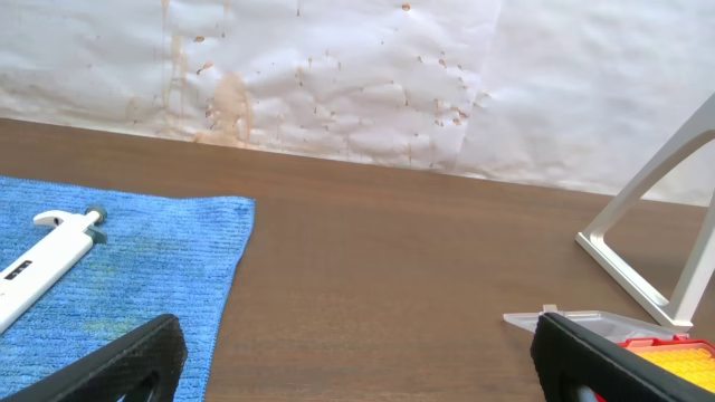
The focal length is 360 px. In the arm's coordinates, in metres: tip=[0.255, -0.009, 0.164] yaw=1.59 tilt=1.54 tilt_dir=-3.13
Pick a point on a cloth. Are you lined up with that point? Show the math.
Cloth: pixel (160, 271)
Where the gripper would land if lowered straight down: below the picture
Gap right in the picture ≈ -0.153 m
Gap up in the picture ≈ 0.175 m
Picture right, in the arm's axes = (cos(yaw), sin(yaw)) = (cos(1.59), sin(1.59)) = (-0.019, 1.000)
Picture up, in the arm's axes = (-sin(yaw), cos(yaw)) = (-1.000, -0.019)
Move = gap right × picture right + gap up × picture up = -0.153 × (-0.019, 1.000) + 0.175 × (-1.000, -0.019) = (-0.172, -0.156) m
Target = tip + move = (0.255, -0.009) + (-0.172, -0.156) = (0.083, -0.165) m
Length of the move = √((-0.172)² + (-0.156)²) = 0.232 m
Lined up (within 0.02 m)? 0.232 ≥ 0.02, so no
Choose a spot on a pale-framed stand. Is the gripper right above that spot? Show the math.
Pale-framed stand: pixel (671, 312)
Where the gripper would land if lowered straight down: below the picture
Gap right in the picture ≈ 0.356 m
Gap up in the picture ≈ 0.229 m
Picture right, in the arm's axes = (cos(yaw), sin(yaw)) = (cos(1.59), sin(1.59)) = (-0.019, 1.000)
Picture up, in the arm's axes = (-sin(yaw), cos(yaw)) = (-1.000, -0.019)
Move = gap right × picture right + gap up × picture up = 0.356 × (-0.019, 1.000) + 0.229 × (-1.000, -0.019) = (-0.236, 0.352) m
Target = tip + move = (0.255, -0.009) + (-0.236, 0.352) = (0.019, 0.343) m
Length of the move = √((-0.236)² + 0.352²) = 0.424 m
Lined up (within 0.02 m)? 0.424 ≥ 0.02, so no
